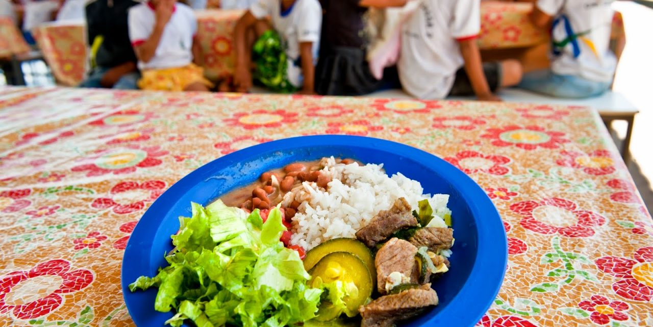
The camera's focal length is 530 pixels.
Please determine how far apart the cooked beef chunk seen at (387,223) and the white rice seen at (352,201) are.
5 cm
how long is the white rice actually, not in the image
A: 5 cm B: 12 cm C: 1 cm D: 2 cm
B
